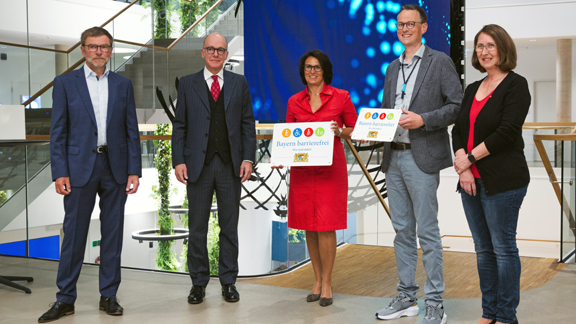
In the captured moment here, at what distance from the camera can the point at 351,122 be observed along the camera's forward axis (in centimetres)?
325

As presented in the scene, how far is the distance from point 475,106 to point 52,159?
227 centimetres

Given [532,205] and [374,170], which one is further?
[532,205]

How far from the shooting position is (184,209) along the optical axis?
5758mm

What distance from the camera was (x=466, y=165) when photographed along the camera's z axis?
8.39 ft

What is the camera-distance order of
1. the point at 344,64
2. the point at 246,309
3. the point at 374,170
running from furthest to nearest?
1. the point at 374,170
2. the point at 344,64
3. the point at 246,309

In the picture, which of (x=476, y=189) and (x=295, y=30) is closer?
(x=476, y=189)

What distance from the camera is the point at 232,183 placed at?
3.37m

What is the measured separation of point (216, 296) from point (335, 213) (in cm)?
95

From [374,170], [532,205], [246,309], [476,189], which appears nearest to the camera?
[476,189]

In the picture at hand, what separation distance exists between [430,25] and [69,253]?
9.34ft

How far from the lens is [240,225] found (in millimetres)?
4543

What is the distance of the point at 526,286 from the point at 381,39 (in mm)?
2008

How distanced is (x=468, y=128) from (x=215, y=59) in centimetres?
156

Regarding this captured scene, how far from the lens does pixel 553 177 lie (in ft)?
14.4

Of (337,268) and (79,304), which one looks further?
(337,268)

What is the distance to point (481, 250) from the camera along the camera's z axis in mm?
2639

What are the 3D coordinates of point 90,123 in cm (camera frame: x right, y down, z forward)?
(-112, -22, 302)

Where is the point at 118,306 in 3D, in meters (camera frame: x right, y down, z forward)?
(-0.98, 0.83, 3.06)

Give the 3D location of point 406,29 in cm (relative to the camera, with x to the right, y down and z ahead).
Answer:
(63, -71, 283)

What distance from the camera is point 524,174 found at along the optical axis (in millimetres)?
2467

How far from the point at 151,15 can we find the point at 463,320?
845 cm

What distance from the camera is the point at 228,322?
2.89 meters
